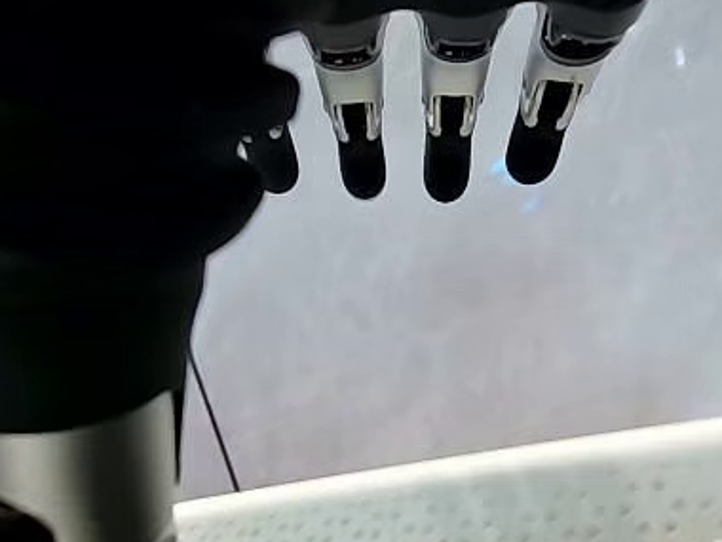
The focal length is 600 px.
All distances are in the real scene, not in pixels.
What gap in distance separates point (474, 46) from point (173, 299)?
98 millimetres

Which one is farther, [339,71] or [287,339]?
[287,339]

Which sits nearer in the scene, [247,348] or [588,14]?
[588,14]

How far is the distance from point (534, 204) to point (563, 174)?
0.030m

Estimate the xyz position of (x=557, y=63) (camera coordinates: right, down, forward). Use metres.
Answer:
(0.048, -0.050, 0.151)

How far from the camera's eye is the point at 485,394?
0.487 metres

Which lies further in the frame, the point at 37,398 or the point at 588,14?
the point at 588,14

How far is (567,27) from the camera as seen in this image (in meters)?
0.131

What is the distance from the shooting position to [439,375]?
1.650ft

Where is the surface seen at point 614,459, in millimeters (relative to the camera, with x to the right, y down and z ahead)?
(107, 79, 242)

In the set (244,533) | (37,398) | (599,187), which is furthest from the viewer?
(599,187)

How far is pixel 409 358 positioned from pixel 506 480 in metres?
0.252

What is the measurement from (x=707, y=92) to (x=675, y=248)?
0.107 m

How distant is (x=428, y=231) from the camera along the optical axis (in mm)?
505

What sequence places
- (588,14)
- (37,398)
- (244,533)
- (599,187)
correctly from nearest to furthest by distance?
(37,398), (588,14), (244,533), (599,187)

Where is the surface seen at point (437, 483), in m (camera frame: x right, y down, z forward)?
(0.037, 0.102, 0.278)

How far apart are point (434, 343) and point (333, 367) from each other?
0.100 meters

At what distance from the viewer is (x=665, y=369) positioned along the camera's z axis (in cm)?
43.2

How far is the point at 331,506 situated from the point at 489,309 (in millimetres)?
236

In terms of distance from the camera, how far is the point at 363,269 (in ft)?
1.736

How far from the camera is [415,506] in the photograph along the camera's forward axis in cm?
28.4

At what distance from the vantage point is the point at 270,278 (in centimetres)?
56.7

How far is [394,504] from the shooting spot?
289mm
